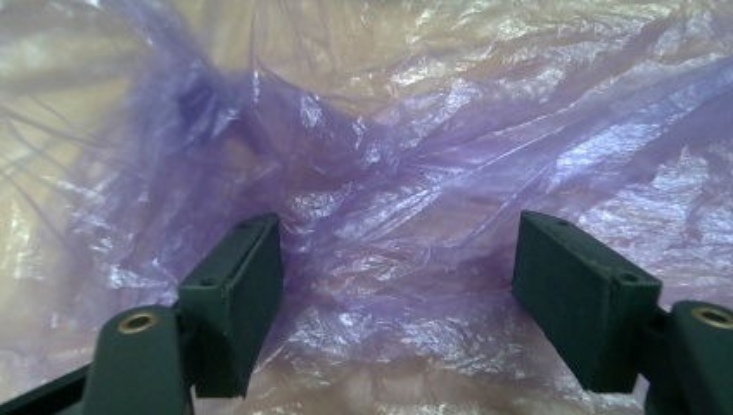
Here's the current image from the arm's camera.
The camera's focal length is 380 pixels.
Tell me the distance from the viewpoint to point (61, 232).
The z-distance from the camera to point (61, 232) is 135 millimetres.
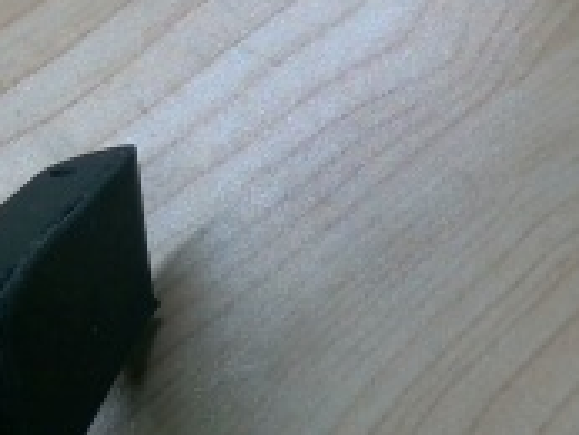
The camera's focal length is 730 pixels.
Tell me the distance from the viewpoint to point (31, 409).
The z-distance from the camera to point (31, 409) is 70 millimetres.
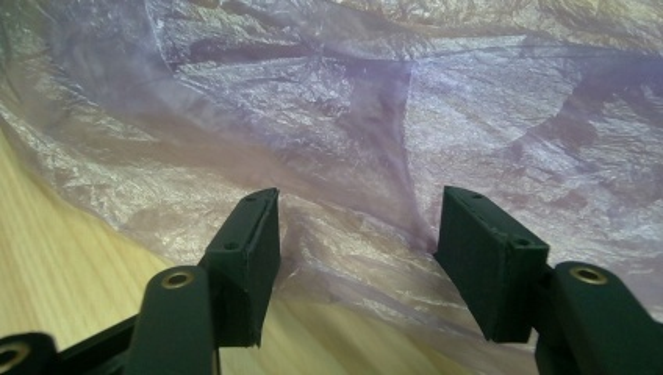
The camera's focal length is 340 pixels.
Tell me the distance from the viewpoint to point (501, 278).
The z-distance from the camera to point (501, 278) is 69 millimetres.
